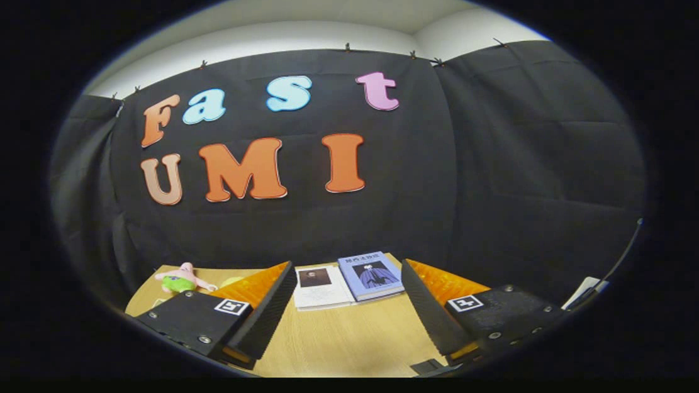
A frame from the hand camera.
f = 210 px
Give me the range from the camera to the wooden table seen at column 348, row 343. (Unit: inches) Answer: About 15.7 in from the camera.
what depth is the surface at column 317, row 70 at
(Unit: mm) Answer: Around 778 mm.
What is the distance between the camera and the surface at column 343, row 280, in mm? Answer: The surface at column 343, row 280 sits about 697 mm away.
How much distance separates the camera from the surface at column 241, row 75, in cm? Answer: 70.4 cm or so.
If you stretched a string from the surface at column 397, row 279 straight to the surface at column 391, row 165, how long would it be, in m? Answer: About 0.560 m, straight-line.
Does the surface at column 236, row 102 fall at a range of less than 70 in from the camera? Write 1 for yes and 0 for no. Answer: 1
